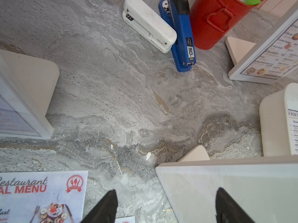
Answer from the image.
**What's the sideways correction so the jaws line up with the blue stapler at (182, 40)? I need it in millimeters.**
It comes to 31 millimeters to the right.

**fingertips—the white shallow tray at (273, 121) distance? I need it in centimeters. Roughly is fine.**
approx 32 centimeters

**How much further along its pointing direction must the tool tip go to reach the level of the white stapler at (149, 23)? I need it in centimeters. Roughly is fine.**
Something like 22 centimeters.

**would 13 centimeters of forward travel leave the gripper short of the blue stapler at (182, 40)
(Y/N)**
Y

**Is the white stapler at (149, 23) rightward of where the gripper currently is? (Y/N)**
N

